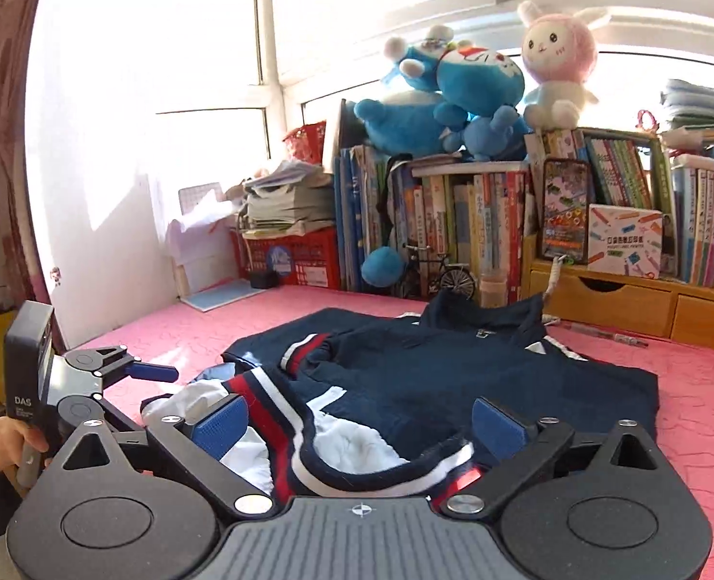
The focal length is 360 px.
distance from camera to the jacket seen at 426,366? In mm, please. 377 millimeters
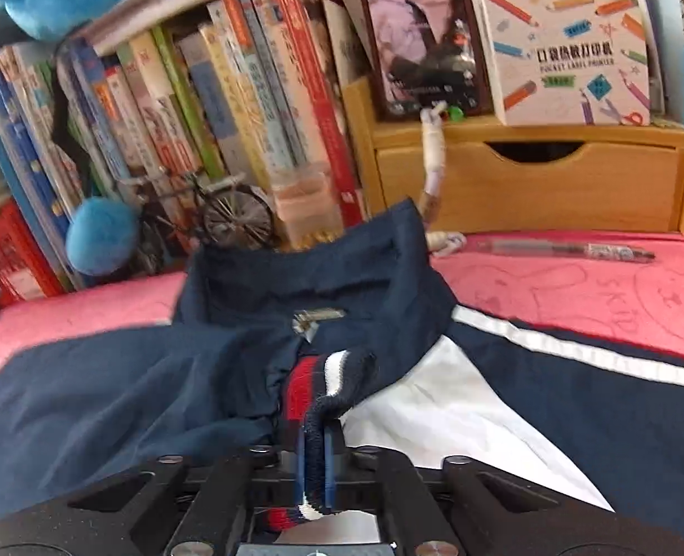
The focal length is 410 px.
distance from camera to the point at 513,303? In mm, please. 246 millimeters
